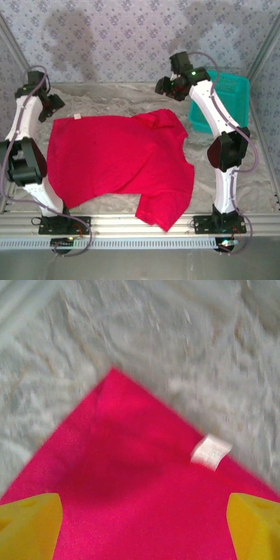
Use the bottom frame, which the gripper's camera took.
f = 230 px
**Question:** In the approach direction, what's the distance between the fingertips and the tag near [210, 452]?
A) 12.0 cm
B) 22.1 cm
C) 6.5 cm
D) 40.8 cm
**Answer:** A

**Question:** Do you need to move left to be aligned with the tag near [210, 452]?
A) No
B) Yes
**Answer:** A

